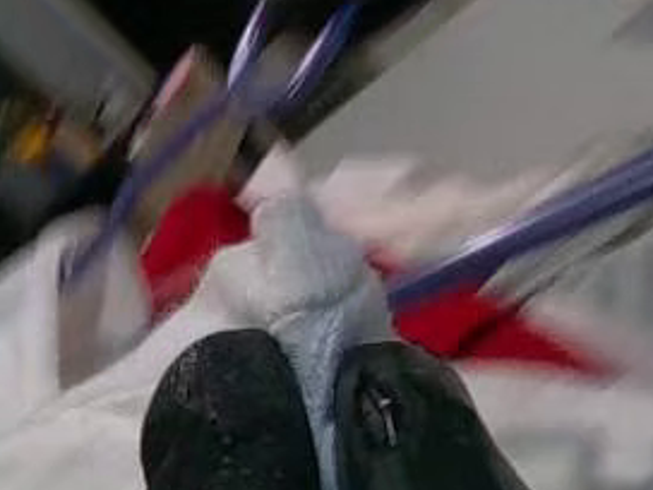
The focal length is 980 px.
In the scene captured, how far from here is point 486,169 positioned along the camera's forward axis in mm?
438

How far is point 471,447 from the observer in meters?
0.07

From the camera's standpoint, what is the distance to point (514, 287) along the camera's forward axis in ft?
0.88

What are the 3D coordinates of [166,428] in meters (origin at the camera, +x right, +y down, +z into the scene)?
(-0.013, 0.015, 0.079)

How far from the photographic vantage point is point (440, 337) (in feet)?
0.80

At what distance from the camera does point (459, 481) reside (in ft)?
0.23

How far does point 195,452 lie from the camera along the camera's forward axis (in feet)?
0.24

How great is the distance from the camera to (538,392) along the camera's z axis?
0.630 feet

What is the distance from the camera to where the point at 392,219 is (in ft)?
1.28

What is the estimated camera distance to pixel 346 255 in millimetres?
99
